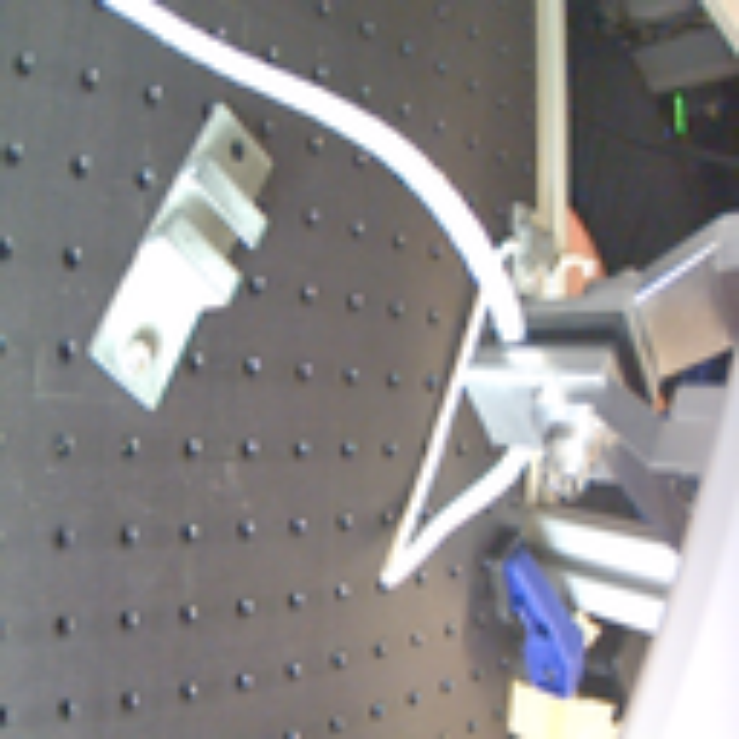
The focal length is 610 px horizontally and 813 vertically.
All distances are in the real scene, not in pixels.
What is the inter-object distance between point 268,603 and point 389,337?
0.352 feet

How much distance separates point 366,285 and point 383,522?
0.085 metres

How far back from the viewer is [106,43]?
20.2 cm

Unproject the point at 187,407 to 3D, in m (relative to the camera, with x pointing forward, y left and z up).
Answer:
(0.227, 0.068, -0.009)

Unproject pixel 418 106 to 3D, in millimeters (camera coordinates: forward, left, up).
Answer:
(298, -27, 101)

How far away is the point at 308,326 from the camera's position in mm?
261

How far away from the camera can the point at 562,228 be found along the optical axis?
0.372 m

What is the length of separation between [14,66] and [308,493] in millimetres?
174

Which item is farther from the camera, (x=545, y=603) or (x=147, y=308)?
(x=545, y=603)

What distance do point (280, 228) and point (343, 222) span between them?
0.033 metres

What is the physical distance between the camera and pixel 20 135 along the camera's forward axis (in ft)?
0.603

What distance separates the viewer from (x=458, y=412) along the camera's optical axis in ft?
1.056

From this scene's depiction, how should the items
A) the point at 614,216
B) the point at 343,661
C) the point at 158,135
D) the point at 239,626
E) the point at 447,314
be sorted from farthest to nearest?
the point at 614,216 → the point at 447,314 → the point at 343,661 → the point at 239,626 → the point at 158,135

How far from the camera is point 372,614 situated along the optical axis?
0.941 ft

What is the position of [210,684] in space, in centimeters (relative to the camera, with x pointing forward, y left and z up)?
(23.4, 6.3, -9.5)

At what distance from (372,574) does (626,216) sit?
0.427 m

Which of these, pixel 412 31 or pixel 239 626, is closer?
pixel 239 626

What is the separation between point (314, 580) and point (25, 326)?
14.5 cm

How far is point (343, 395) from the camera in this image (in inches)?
10.74

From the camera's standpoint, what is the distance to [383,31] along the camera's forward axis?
0.283m

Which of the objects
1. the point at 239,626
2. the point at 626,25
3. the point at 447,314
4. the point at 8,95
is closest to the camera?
the point at 8,95

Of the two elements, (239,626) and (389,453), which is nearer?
(239,626)

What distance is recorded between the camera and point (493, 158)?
0.335 meters
